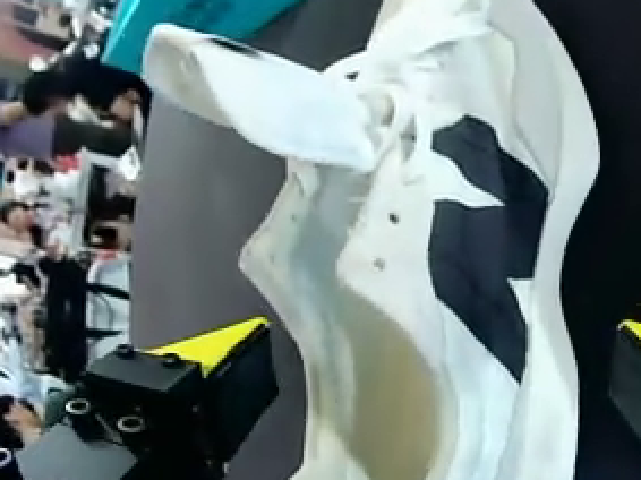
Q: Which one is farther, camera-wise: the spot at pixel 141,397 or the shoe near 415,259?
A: The shoe near 415,259
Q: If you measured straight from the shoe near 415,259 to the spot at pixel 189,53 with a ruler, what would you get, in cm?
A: 9.0 cm
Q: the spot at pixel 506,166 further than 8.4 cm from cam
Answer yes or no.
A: Yes
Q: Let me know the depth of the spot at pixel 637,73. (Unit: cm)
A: 16.6 cm
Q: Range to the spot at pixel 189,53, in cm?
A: 11.9 cm
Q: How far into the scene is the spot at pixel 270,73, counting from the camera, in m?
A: 0.128 m
